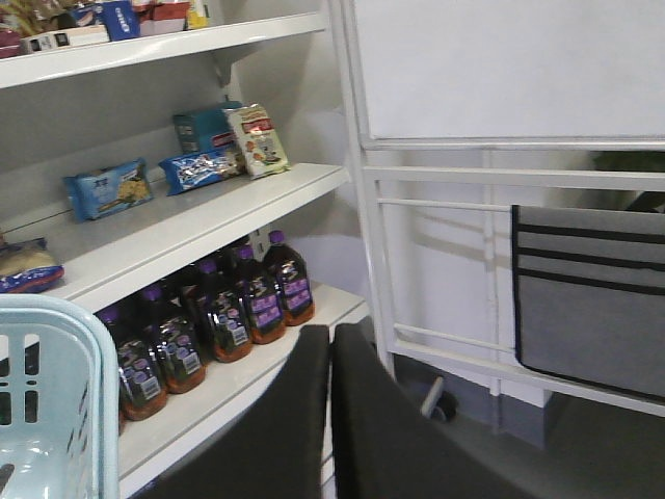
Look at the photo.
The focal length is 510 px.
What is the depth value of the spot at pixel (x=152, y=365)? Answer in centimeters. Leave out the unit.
88.8
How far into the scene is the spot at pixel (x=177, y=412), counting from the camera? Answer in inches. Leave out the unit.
35.4
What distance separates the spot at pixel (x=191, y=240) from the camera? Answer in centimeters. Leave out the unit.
82.2
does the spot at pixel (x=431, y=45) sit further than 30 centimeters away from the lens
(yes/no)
yes
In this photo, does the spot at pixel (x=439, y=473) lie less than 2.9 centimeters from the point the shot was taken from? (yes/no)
no
